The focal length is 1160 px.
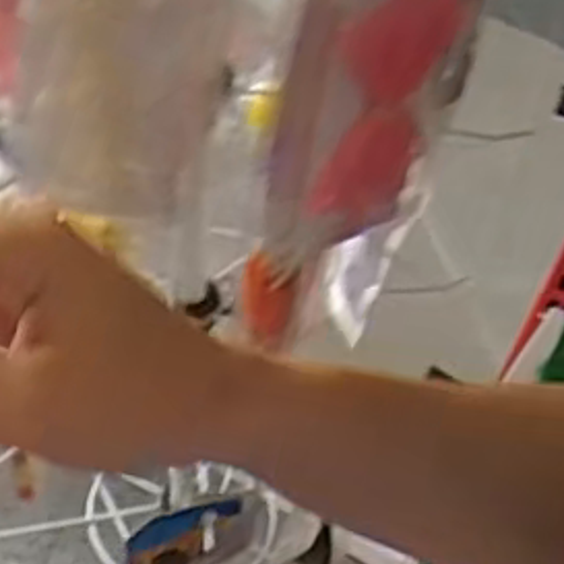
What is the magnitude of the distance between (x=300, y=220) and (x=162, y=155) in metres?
0.07

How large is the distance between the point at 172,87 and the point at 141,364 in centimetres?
23.1

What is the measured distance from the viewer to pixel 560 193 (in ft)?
4.28

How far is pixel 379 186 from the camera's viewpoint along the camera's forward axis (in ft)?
1.89

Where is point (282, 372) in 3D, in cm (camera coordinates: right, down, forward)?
(0.0, 2.7, 34.8)

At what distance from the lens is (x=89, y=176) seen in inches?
22.39

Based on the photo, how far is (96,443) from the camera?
0.32 metres

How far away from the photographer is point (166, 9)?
492 millimetres

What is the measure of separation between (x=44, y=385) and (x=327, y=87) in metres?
0.24

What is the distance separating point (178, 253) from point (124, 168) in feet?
1.04

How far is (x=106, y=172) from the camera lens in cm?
56.7

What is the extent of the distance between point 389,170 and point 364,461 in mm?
233

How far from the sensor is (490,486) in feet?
1.29

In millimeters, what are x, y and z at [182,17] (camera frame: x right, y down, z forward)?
(-43, -113, 495)

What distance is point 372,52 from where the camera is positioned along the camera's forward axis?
0.51 m

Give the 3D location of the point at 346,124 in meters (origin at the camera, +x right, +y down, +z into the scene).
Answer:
(0.029, -0.071, 0.532)

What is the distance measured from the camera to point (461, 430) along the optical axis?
0.39m
